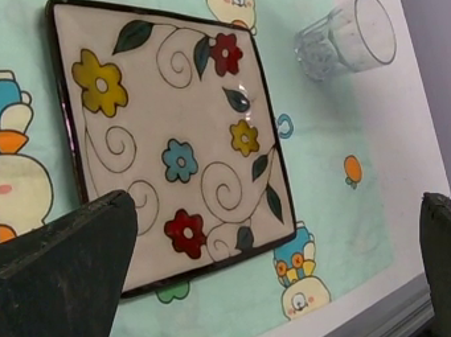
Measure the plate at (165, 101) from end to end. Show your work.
Actual size ~ 21.2 cm
Edges: (145, 9), (203, 273)
Size in pixels = sqrt((203 - 145)**2 + (273 - 9)**2) = 270 px
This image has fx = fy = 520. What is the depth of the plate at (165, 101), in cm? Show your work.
Distance from the camera = focal length * actual size / size in pixels = 520 * 21.2 / 270 = 40.8 cm
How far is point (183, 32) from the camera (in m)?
0.441
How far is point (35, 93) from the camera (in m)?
0.343
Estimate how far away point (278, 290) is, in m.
0.481
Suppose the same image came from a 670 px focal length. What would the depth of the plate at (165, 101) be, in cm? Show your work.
Distance from the camera = focal length * actual size / size in pixels = 670 * 21.2 / 270 = 52.6 cm
